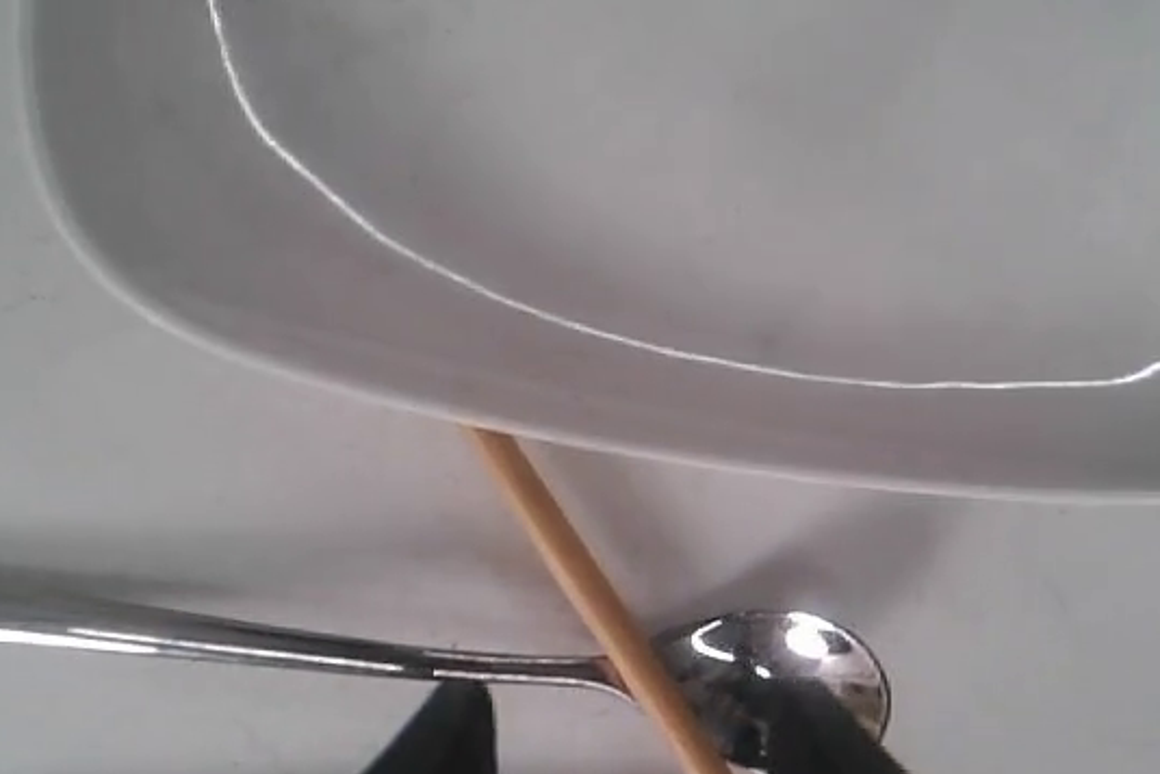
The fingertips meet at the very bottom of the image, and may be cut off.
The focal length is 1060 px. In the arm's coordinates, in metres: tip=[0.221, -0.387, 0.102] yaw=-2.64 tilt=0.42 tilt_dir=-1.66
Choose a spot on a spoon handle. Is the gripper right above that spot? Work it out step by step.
Spoon handle: at (37, 618)
Where the gripper would land: (533, 647)
Error right in the picture ~ -0.078 m
Error up in the picture ~ 0.007 m
Picture right, in the arm's axes = (cos(yaw), sin(yaw)) = (cos(-2.64), sin(-2.64)) = (-0.877, -0.481)
Picture up, in the arm's axes = (-sin(yaw), cos(yaw)) = (0.481, -0.877)
Move = error right * picture right + error up * picture up = -0.078 * (-0.877, -0.481) + 0.007 * (0.481, -0.877) = (0.072, 0.031) m
New position = tip + move = (0.221, -0.387) + (0.072, 0.031) = (0.293, -0.356) m
Length of the move = sqrt(0.072**2 + 0.031**2) = 0.078 m
Lined up (within 0.02 m)? 0.078 >= 0.02, so no
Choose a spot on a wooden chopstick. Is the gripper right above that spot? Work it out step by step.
Wooden chopstick: at (575, 573)
Where the gripper would land: (533, 647)
Error right in the picture ~ 0.007 m
Error up in the picture ~ 0.013 m
Picture right, in the arm's axes = (cos(yaw), sin(yaw)) = (cos(-2.64), sin(-2.64)) = (-0.877, -0.481)
Picture up, in the arm's axes = (-sin(yaw), cos(yaw)) = (0.481, -0.877)
Move = error right * picture right + error up * picture up = 0.007 * (-0.877, -0.481) + 0.013 * (0.481, -0.877) = (0.000, -0.015) m
New position = tip + move = (0.221, -0.387) + (0.000, -0.015) = (0.221, -0.402) m
Length of the move = sqrt(0.000**2 + (-0.015)**2) = 0.015 m
Lined up (within 0.02 m)? 0.015 < 0.02, so yes
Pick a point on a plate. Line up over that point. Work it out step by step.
Plate: at (985, 248)
Where the gripper would land: (533, 647)
Error right in the picture ~ 0.085 m
Error up in the picture ~ 0.073 m
Picture right, in the arm's axes = (cos(yaw), sin(yaw)) = (cos(-2.64), sin(-2.64)) = (-0.877, -0.481)
Picture up, in the arm's axes = (-sin(yaw), cos(yaw)) = (0.481, -0.877)
Move = error right * picture right + error up * picture up = 0.085 * (-0.877, -0.481) + 0.073 * (0.481, -0.877) = (-0.039, -0.105) m
New position = tip + move = (0.221, -0.387) + (-0.039, -0.105) = (0.182, -0.492) m
Length of the move = sqrt((-0.039)**2 + (-0.105)**2) = 0.112 m
Already lined up (within 0.02 m)? 0.112 >= 0.02, so no
